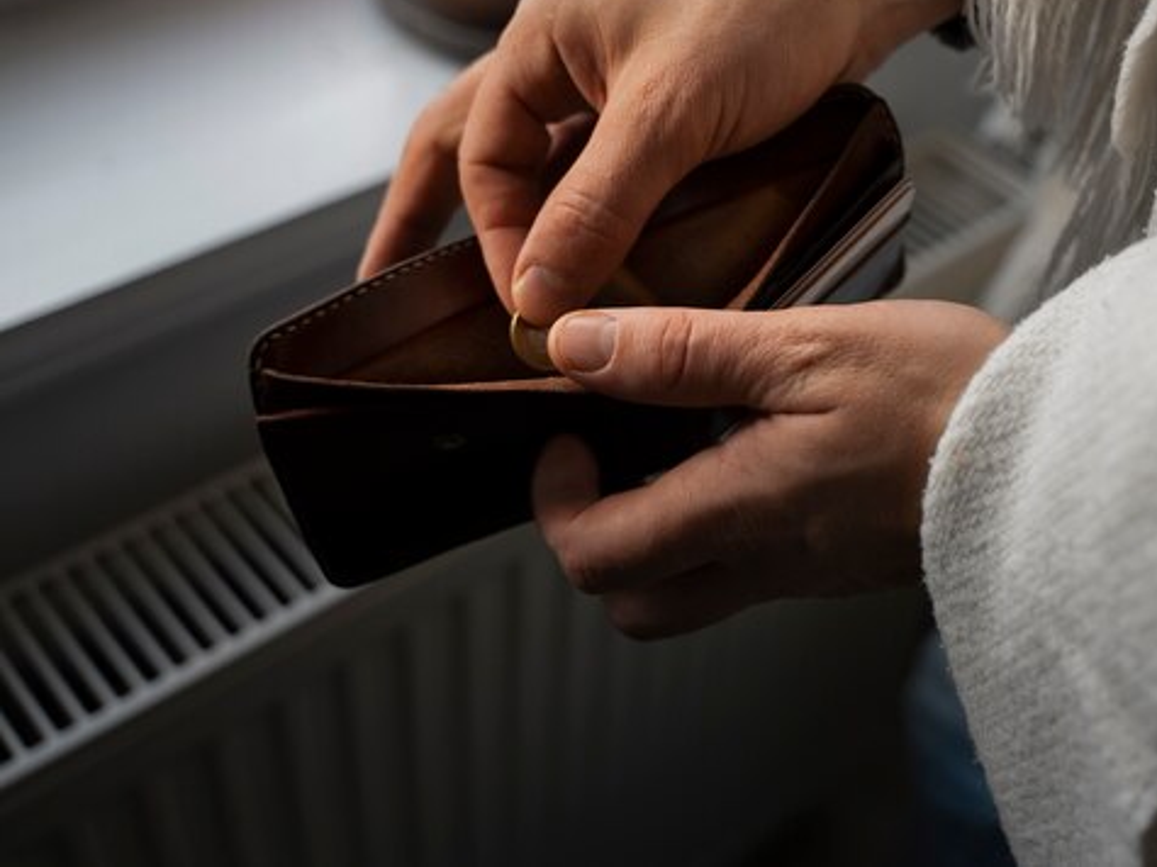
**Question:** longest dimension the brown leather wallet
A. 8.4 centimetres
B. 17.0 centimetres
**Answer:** B

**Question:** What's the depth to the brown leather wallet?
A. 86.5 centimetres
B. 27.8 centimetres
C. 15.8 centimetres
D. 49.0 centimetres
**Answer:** D

